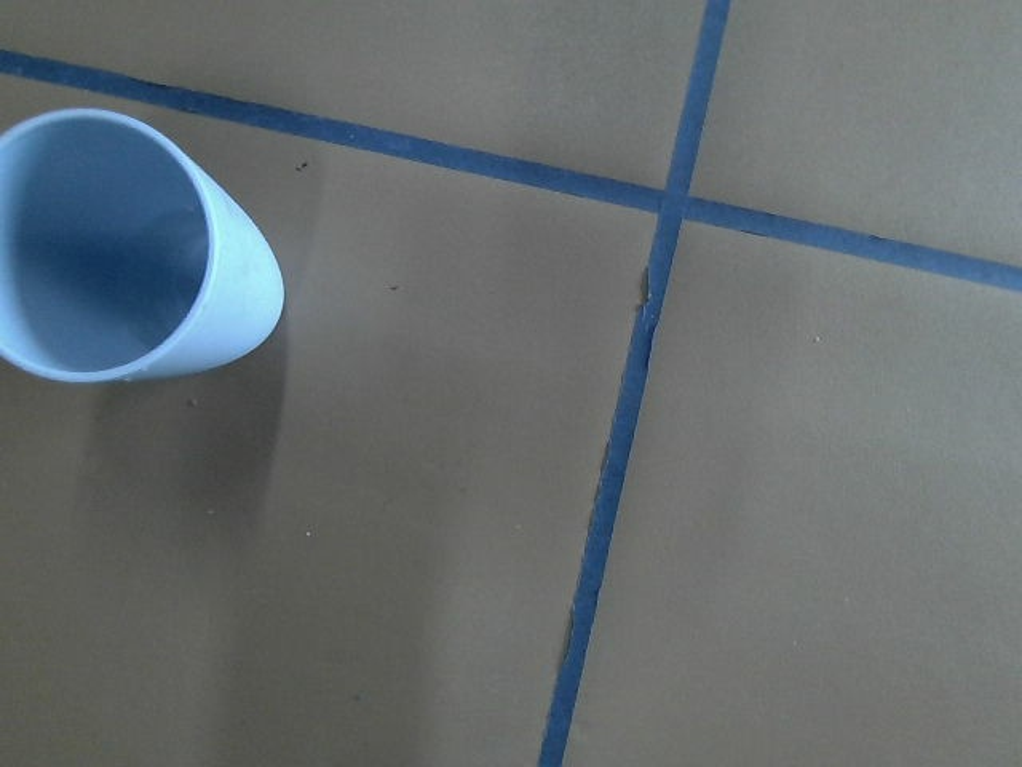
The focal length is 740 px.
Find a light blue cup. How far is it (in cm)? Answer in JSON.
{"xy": [120, 246], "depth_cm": 28.5}
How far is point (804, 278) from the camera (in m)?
0.317
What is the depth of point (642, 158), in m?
0.317
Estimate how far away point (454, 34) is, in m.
0.317
